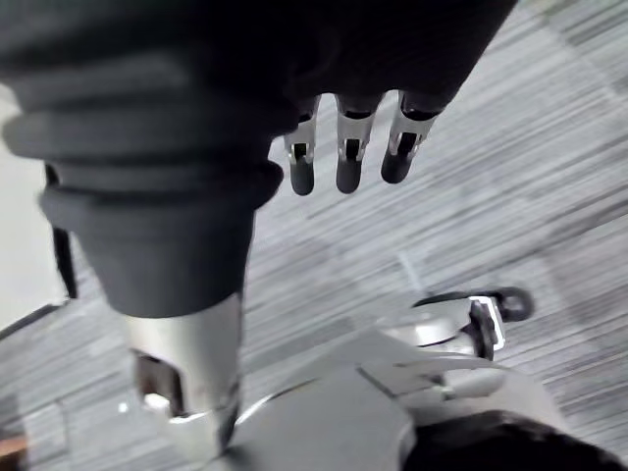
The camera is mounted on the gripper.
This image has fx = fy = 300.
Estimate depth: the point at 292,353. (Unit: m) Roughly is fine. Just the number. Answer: 0.64
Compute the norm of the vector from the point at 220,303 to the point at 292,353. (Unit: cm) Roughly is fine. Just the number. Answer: 61
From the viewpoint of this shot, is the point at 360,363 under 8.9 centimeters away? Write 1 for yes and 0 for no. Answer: 0
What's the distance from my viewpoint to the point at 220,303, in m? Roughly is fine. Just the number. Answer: 0.07
